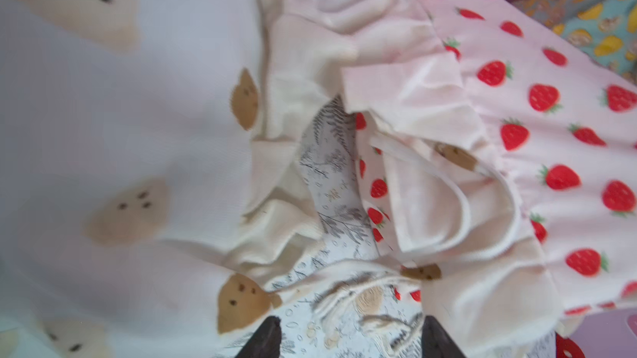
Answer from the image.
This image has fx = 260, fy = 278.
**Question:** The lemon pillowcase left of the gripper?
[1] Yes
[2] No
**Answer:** 2

